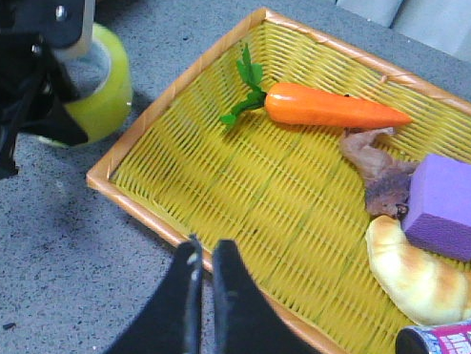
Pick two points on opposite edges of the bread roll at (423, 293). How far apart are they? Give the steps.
Real size ≈ 5.3 cm
Endpoints: (411, 320), (440, 258)
Size in pixels = sqrt((440 - 411)^2 + (320 - 258)^2) = 68 px
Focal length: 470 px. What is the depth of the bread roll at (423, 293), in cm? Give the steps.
Depth = focal length * real size / size in pixels = 470 * 5.3 / 68 = 36.6 cm
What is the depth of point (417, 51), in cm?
59.5
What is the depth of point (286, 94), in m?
0.46
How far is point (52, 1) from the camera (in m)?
0.28
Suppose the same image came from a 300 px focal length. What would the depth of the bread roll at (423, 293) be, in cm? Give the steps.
Depth = focal length * real size / size in pixels = 300 * 5.3 / 68 = 23.4 cm
